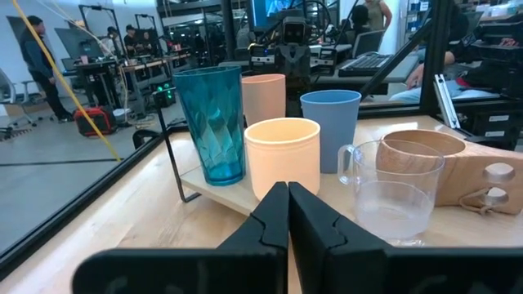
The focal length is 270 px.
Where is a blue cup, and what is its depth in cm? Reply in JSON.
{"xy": [331, 105], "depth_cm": 32.6}
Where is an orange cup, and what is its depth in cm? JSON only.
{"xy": [271, 167], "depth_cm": 27.7}
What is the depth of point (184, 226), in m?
0.371
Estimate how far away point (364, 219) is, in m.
0.273
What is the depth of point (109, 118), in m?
3.833
